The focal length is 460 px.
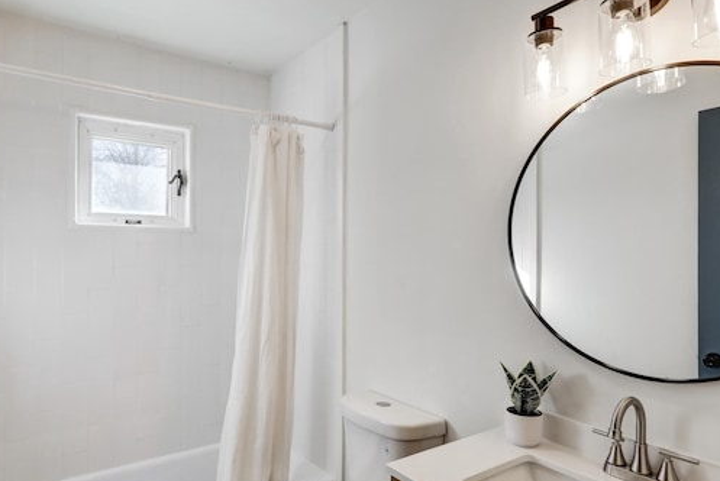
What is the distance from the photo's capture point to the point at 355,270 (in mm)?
2069

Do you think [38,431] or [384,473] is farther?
[38,431]

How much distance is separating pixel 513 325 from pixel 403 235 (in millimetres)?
577

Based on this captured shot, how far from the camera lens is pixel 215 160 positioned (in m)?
2.55

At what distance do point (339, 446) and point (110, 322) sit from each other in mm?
1273

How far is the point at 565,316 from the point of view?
128cm

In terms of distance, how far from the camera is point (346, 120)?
7.05 ft

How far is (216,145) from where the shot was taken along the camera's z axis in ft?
8.38

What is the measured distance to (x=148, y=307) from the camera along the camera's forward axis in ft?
7.60

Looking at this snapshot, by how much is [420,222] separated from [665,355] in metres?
0.87

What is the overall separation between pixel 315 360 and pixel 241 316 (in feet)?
1.68

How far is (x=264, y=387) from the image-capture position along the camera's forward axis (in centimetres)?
196

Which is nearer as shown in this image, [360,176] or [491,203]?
[491,203]

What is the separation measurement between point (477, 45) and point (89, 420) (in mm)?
2341

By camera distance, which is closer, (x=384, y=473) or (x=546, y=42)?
(x=546, y=42)

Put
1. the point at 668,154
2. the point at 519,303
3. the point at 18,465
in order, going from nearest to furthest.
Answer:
the point at 668,154 < the point at 519,303 < the point at 18,465

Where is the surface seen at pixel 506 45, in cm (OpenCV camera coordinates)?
(45, -59, 149)

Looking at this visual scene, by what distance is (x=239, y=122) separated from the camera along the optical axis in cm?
263

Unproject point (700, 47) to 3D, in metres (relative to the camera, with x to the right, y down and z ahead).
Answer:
(0.74, -0.42, 1.09)

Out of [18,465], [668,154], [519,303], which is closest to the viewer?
[668,154]

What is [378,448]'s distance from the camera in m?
1.60

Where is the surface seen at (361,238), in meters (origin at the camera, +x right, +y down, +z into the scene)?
(0.00, -0.01, 2.04)

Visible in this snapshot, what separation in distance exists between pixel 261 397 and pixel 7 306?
1189 mm
